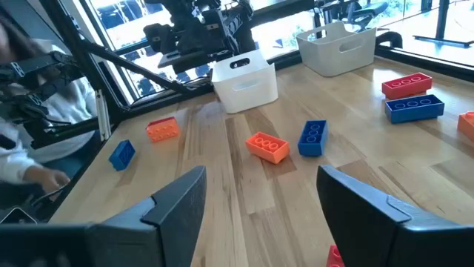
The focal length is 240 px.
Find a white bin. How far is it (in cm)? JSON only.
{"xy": [244, 84], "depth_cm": 50.7}
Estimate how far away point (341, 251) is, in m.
0.085
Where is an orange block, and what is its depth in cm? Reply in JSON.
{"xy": [270, 147], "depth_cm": 35.2}
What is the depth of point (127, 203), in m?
0.370
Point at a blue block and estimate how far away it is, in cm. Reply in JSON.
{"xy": [418, 107], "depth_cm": 33.0}
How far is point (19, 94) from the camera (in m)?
0.684
